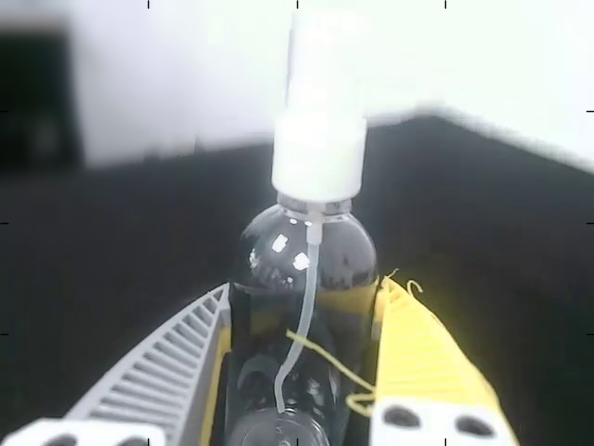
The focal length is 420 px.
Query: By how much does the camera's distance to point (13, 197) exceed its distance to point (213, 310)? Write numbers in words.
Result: Twenty-three centimetres
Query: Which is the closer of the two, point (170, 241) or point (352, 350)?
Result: Point (352, 350)
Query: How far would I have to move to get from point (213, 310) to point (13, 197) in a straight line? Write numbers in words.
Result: Thirty-one centimetres
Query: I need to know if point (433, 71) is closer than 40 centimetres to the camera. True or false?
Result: False
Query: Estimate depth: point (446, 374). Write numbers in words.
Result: Nine centimetres
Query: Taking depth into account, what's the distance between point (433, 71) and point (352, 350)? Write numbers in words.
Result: Seventy-six centimetres
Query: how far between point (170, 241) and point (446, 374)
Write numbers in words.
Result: Twenty-six centimetres
